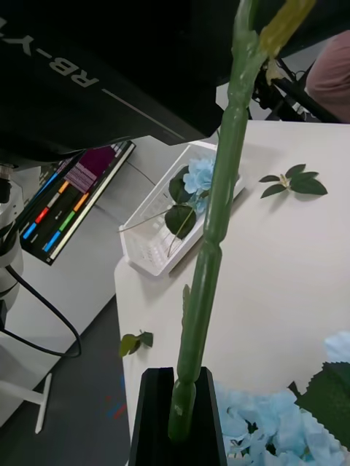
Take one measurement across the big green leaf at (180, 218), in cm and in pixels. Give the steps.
True size: about 8.5 cm
Edge pixels: (170, 231), (190, 207)
Apparent size = sqrt((190 - 170)^2 + (231 - 207)^2) = 31 px
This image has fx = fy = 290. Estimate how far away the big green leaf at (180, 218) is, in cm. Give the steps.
Distance = focal length * true size / apparent size = 290 * 8.5 / 31 = 79.5 cm
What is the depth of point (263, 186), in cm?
66.8
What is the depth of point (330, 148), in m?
0.566
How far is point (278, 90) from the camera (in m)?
1.040
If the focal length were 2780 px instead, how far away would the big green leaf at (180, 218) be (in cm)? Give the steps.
Distance = focal length * true size / apparent size = 2780 * 8.5 / 31 = 762.3 cm
